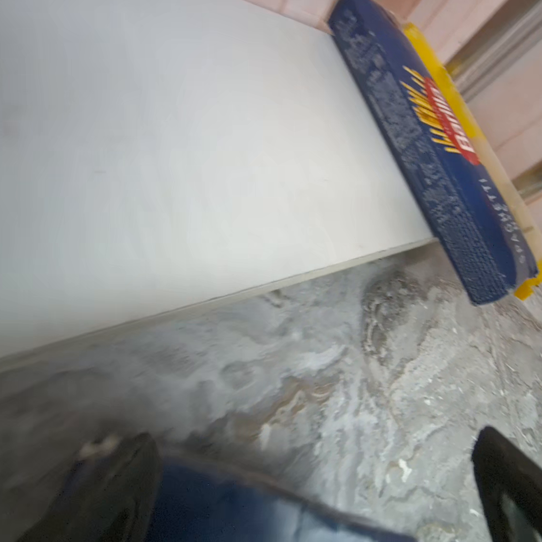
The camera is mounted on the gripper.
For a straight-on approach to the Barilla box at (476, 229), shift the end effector 114 millimeters right and 2 millimeters up.
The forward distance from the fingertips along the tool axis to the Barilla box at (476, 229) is 153 millimeters.
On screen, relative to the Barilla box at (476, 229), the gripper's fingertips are lower.
